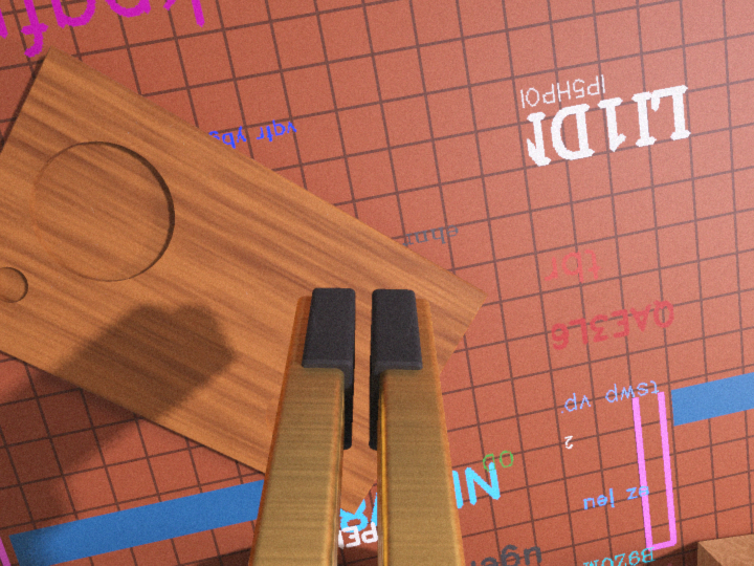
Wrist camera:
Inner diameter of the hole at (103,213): 1.7 inches
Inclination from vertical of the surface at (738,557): 0 degrees
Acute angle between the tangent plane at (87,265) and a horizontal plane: 0 degrees
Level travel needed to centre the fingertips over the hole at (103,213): 3.1 inches
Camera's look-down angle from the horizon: 78 degrees
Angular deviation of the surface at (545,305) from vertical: 90 degrees
